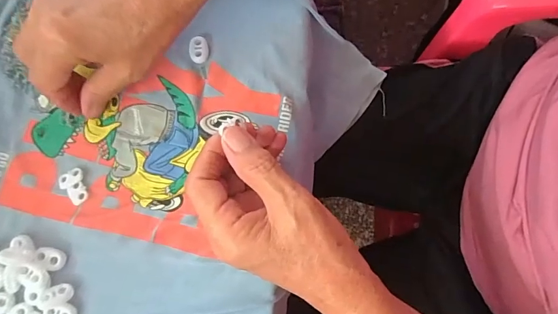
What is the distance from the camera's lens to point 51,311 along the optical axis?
0.890ft

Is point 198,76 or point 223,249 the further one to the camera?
point 198,76

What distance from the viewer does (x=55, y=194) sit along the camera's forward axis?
297mm

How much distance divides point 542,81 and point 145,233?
36.5 cm

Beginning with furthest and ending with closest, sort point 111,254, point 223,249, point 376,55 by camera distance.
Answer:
point 376,55 > point 111,254 > point 223,249

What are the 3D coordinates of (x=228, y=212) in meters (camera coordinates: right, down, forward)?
(-0.029, 0.032, 0.223)

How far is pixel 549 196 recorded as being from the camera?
270 mm

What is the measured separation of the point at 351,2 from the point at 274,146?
73.7 cm

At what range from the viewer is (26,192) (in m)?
0.30

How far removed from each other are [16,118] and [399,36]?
2.631 feet

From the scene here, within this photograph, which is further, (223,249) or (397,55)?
(397,55)

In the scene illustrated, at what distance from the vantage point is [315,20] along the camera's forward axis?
0.33 metres

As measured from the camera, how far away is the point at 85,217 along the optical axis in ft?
0.95

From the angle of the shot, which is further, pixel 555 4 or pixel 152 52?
pixel 555 4

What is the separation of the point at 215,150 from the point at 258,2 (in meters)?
0.15

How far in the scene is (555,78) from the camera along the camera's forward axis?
1.080ft

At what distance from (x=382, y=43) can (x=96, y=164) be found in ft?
2.45

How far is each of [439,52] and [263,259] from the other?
368mm

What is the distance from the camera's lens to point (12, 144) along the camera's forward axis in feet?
1.01

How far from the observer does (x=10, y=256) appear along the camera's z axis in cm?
27.1

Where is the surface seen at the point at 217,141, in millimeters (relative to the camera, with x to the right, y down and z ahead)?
(-38, -10, 238)

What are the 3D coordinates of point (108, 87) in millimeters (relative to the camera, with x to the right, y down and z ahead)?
(-123, -50, 283)

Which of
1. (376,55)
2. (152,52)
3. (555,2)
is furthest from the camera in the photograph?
(376,55)
